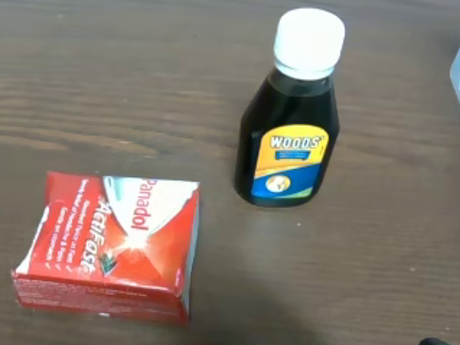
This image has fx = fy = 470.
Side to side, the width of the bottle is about 1.7in.
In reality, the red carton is 3.1in wide.
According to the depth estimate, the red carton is 8.7in from the camera.
